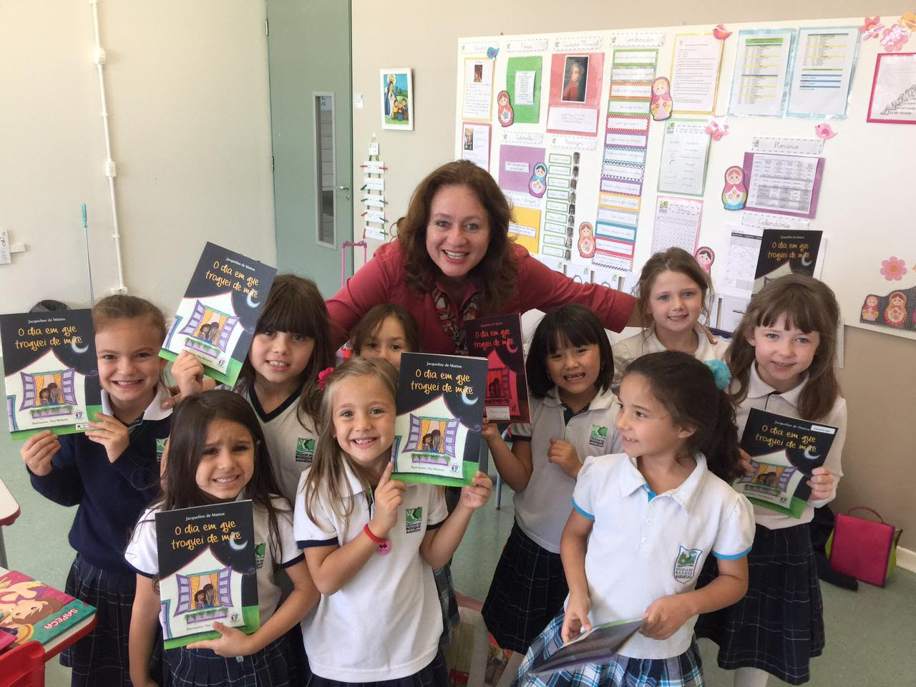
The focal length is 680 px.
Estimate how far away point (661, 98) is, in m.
2.816
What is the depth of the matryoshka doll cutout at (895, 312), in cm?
239.5
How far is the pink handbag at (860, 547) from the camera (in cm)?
253.1
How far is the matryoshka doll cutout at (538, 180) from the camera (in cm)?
336.3
